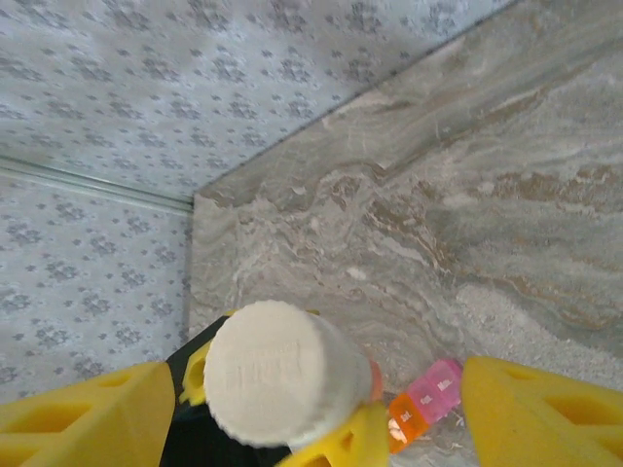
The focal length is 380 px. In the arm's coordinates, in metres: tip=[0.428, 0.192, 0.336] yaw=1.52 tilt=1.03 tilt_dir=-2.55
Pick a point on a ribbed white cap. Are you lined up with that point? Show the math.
Ribbed white cap: pixel (286, 378)
Spot straight below the gripper: (594, 357)
Gap right in the picture ≈ -0.018 m
Gap up in the picture ≈ -0.001 m
Picture right, in the arm's axes = (cos(yaw), sin(yaw)) = (cos(1.52), sin(1.52)) = (0.051, 0.999)
Picture up, in the arm's axes = (-sin(yaw), cos(yaw)) = (-0.999, 0.051)
Move = gap right · picture right + gap up · picture up = -0.018 · (0.051, 0.999) + (-0.001) · (-0.999, 0.051) = (0.000, -0.018) m
Target = tip + move = (0.428, 0.192) + (0.000, -0.018) = (0.428, 0.174) m
Length of the move = √(0.000² + (-0.018)²) = 0.018 m
Lined up (within 0.02 m)? 0.018 < 0.02, so yes
